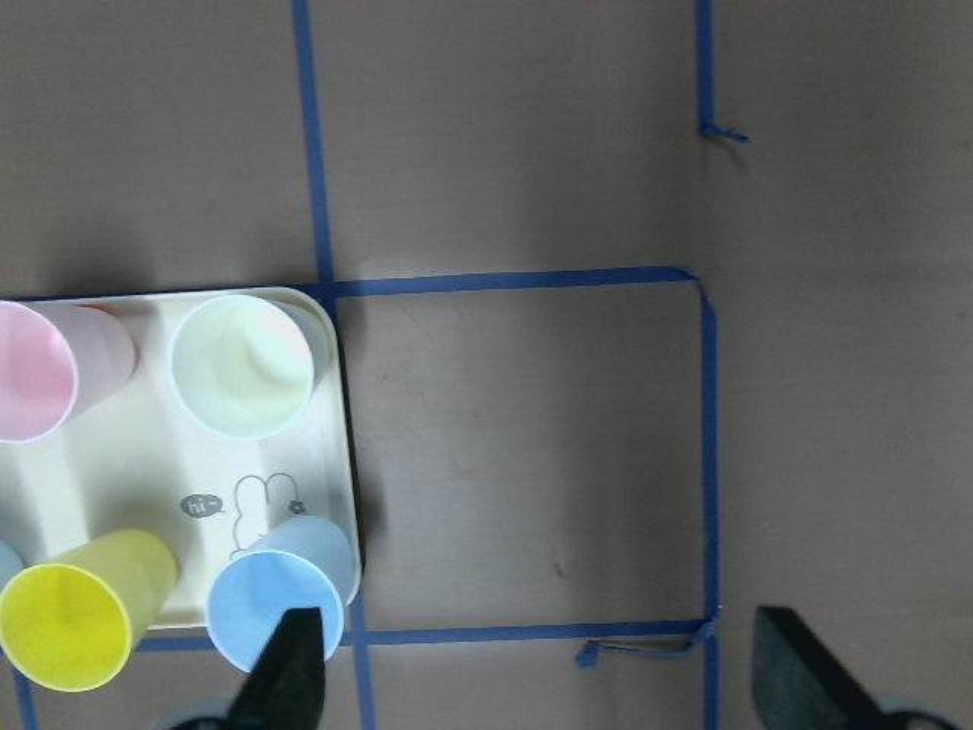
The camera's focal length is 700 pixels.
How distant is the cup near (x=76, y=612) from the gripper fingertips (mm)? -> Roughly 398 mm.
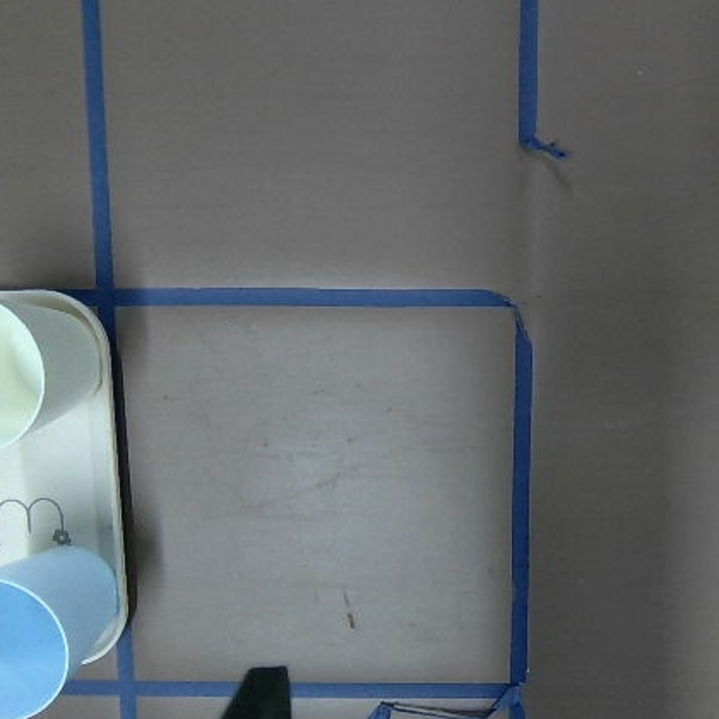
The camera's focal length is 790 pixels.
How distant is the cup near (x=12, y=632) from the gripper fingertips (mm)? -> Roughly 409 mm.
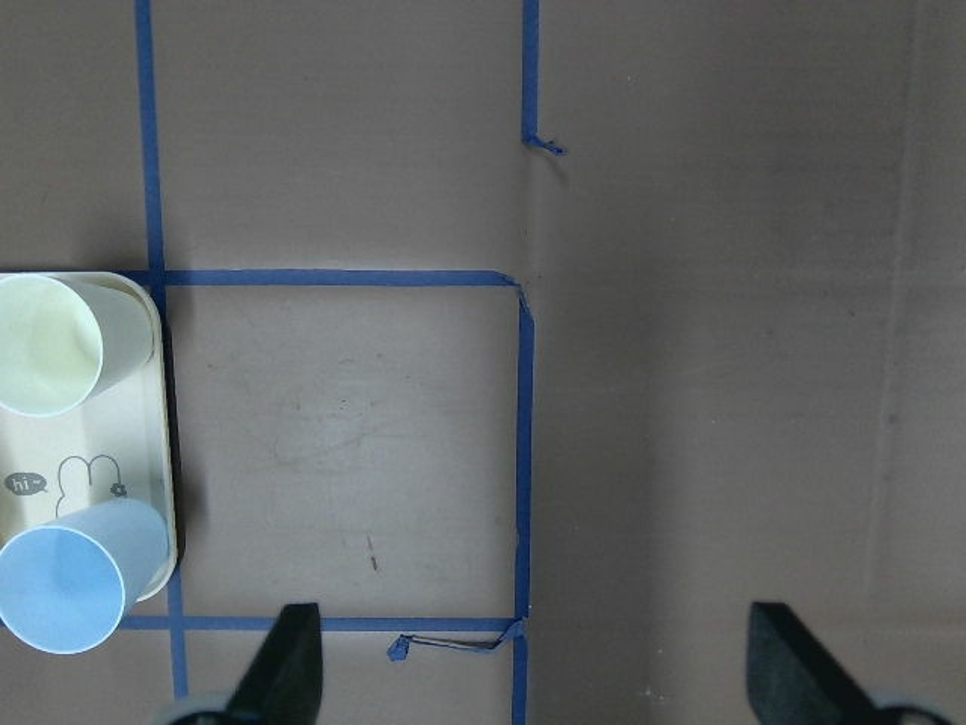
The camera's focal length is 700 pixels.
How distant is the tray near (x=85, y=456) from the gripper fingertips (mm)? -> Roughly 421 mm.
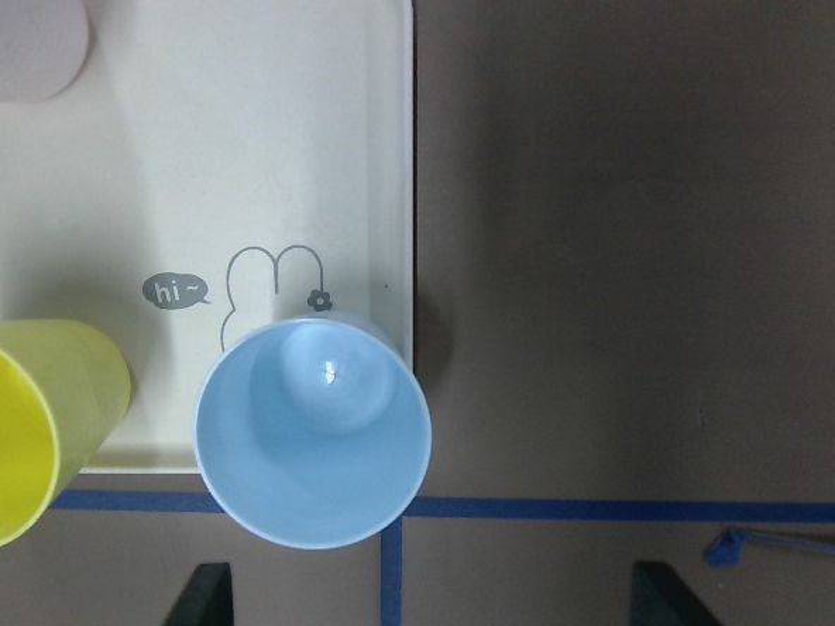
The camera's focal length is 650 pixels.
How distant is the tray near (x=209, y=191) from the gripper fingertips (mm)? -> Roughly 189 mm.
